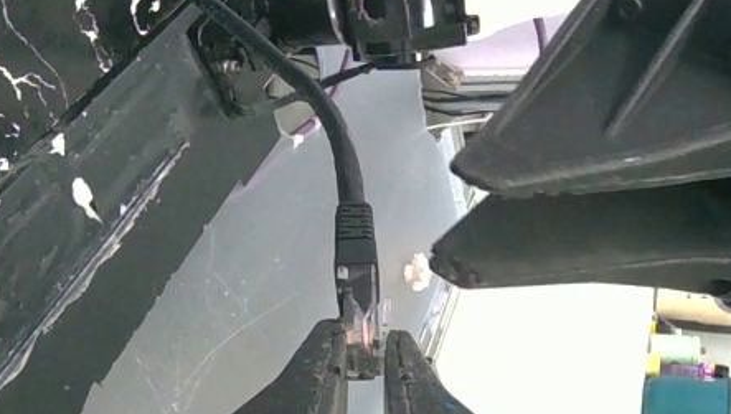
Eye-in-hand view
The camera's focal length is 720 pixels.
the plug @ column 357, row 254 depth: 14.4 centimetres.
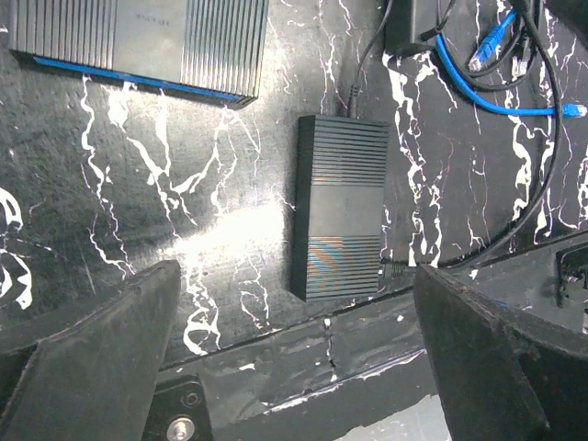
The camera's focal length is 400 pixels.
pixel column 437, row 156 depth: 36.2 centimetres.
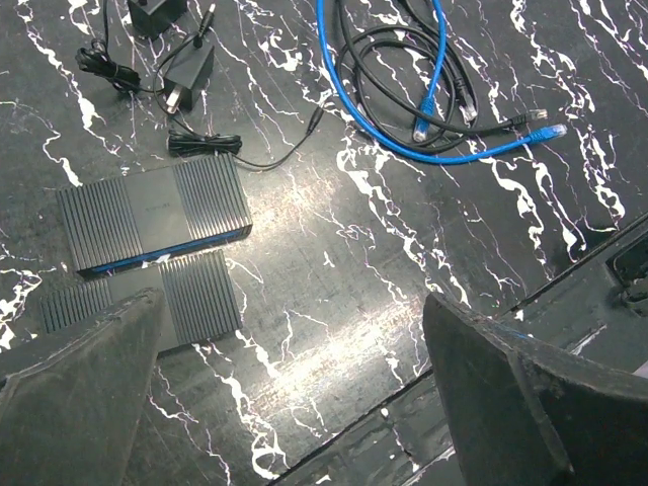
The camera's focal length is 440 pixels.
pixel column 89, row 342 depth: 9.4 centimetres.
